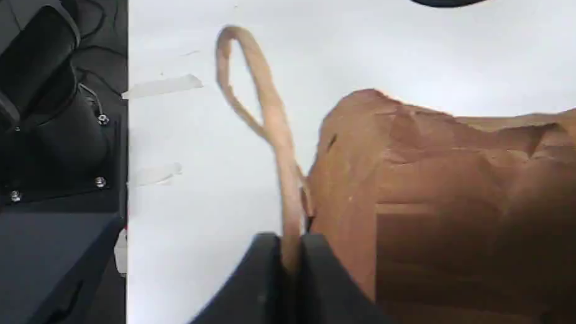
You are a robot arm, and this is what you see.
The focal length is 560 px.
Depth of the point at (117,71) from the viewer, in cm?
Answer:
171.3 centimeters
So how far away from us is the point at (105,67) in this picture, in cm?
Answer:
172.6 centimeters
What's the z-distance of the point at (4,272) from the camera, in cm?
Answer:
46.6 centimeters
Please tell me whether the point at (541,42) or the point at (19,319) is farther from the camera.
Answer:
the point at (541,42)
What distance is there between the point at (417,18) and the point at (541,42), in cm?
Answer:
13.4 centimeters
